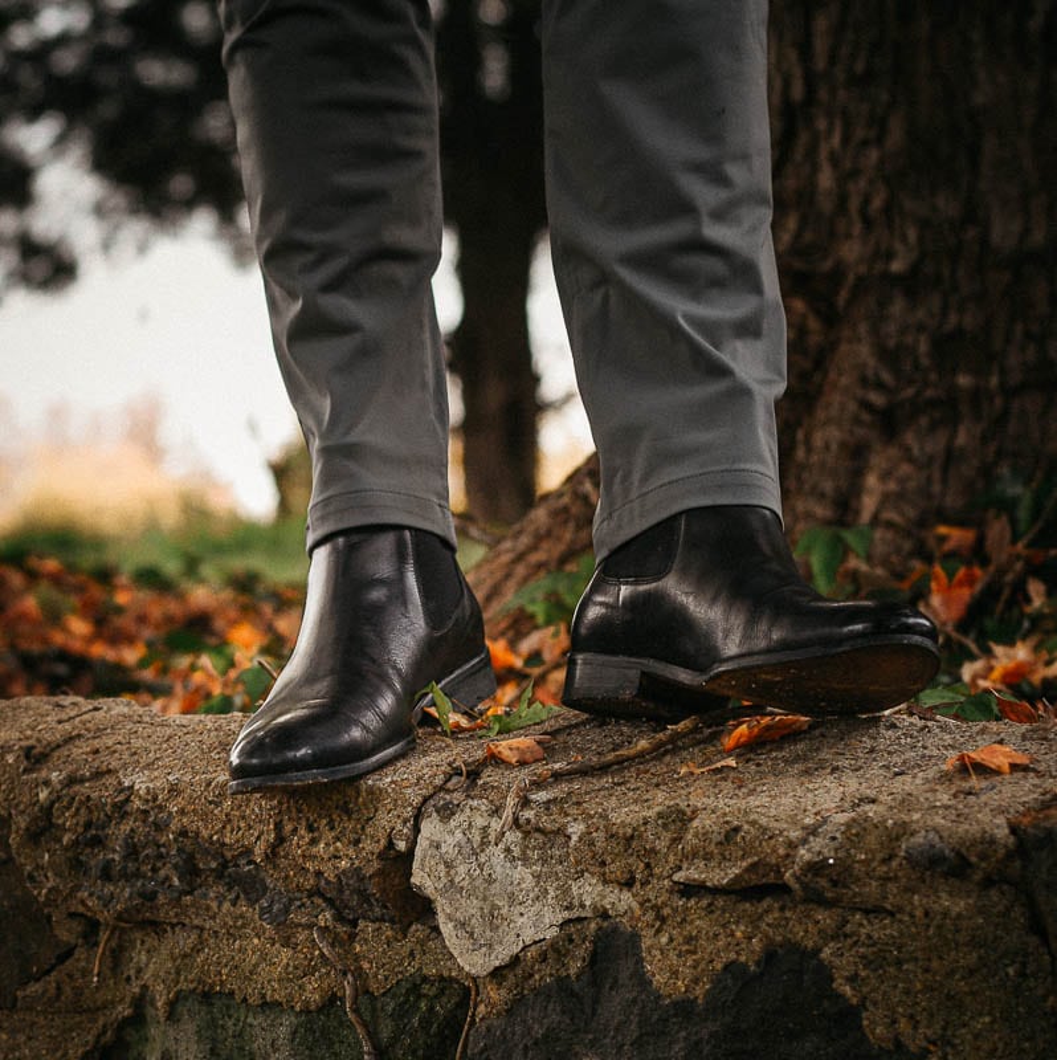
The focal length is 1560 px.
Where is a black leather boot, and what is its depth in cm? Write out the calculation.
Pixel: (733, 628)
Edge pixels: (576, 612), (937, 652)
Apparent size = √((937 − 576)² + (652 − 612)²) = 363 px
Actual size ≈ 27.5 cm
Depth = focal length × actual size ÷ apparent size = 1560 × 27.5 ÷ 363 = 118.2 cm
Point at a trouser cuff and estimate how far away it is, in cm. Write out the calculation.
Pixel: (682, 501)
Edge pixels: (595, 528), (774, 478)
Apparent size = √((774 − 595)² + (528 − 478)²) = 186 px
Actual size ≈ 14.4 cm
Depth = focal length × actual size ÷ apparent size = 1560 × 14.4 ÷ 186 = 120.8 cm
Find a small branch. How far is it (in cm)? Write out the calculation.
Pixel: (595, 767)
Edge pixels: (500, 820), (704, 720)
Apparent size = √((704 − 500)² + (820 − 720)²) = 227 px
Actual size ≈ 17.4 cm
Depth = focal length × actual size ÷ apparent size = 1560 × 17.4 ÷ 227 = 119.6 cm
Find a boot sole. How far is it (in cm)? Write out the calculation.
Pixel: (756, 681)
Edge pixels: (566, 692), (937, 671)
Apparent size = √((937 − 566)² + (692 − 671)²) = 372 px
Actual size ≈ 26.9 cm
Depth = focal length × actual size ÷ apparent size = 1560 × 26.9 ÷ 372 = 112.8 cm
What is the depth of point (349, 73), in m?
1.31
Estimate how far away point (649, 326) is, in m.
1.21
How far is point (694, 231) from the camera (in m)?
1.20
